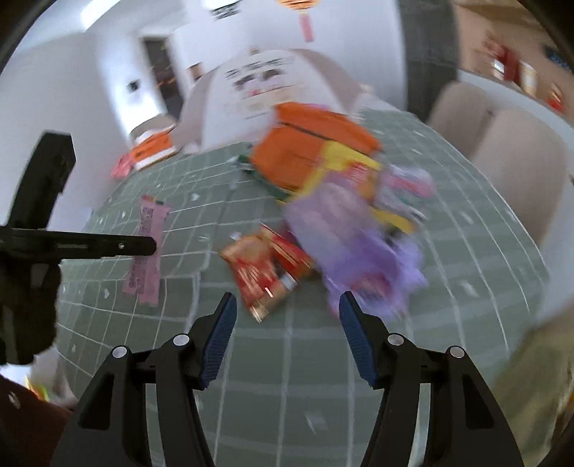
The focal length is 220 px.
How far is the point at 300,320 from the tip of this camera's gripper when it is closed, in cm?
5.7

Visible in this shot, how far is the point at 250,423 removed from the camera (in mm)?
123

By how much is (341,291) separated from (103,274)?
358 mm

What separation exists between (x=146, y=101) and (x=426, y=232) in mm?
3455

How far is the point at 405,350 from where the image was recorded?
0.065 m

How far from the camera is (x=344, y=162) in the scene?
0.762ft

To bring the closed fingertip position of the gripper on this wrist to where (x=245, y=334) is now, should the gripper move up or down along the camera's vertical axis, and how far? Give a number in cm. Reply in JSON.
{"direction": "down", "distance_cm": 4.4}

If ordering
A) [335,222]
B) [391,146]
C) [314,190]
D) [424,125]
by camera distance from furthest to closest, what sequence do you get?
[424,125]
[391,146]
[314,190]
[335,222]

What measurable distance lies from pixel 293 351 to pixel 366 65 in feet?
7.124

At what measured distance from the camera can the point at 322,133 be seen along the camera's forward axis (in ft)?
0.796

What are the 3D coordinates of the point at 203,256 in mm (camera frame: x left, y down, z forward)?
(99, 18, 250)

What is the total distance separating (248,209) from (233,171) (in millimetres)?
128

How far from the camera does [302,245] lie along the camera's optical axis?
0.652 ft

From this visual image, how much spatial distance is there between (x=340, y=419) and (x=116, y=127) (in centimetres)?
293.2

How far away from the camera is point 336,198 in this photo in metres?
0.198

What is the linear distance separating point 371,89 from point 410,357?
910 millimetres

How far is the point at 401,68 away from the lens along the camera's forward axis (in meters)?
1.346

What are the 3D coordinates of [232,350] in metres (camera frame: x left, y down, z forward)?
(0.047, 0.092, 0.168)

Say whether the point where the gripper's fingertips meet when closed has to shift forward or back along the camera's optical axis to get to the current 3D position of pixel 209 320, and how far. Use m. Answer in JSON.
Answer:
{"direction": "back", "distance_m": 0.041}

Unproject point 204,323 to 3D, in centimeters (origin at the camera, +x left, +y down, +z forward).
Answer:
(3.6, 3.5, 8.6)

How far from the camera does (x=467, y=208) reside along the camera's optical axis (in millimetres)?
222

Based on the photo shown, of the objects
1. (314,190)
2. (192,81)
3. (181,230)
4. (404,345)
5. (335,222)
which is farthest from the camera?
(192,81)

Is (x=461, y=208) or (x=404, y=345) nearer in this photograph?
(x=404, y=345)

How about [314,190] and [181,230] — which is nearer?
[314,190]

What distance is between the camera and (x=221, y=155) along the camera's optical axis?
1.402 feet

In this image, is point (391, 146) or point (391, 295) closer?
point (391, 295)

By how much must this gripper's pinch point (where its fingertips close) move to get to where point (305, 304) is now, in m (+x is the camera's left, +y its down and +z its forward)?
(-0.014, 0.018, 0.057)
